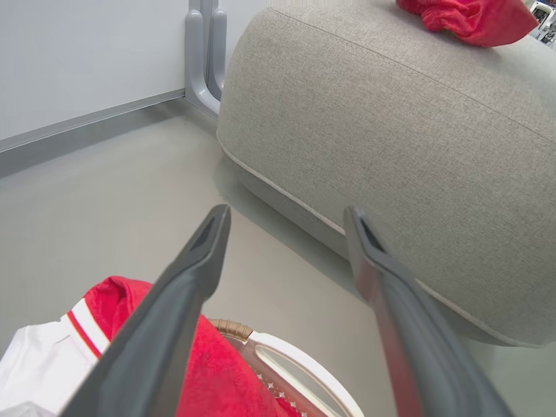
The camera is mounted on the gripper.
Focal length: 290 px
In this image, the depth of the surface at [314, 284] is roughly 46.5cm.
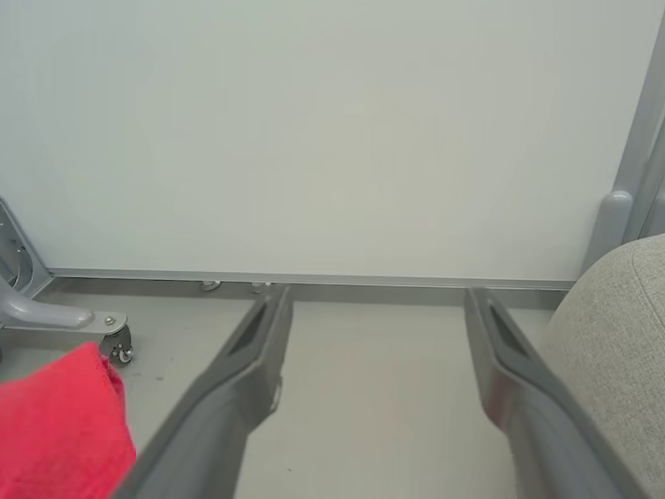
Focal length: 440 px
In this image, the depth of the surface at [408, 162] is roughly 58.4cm.
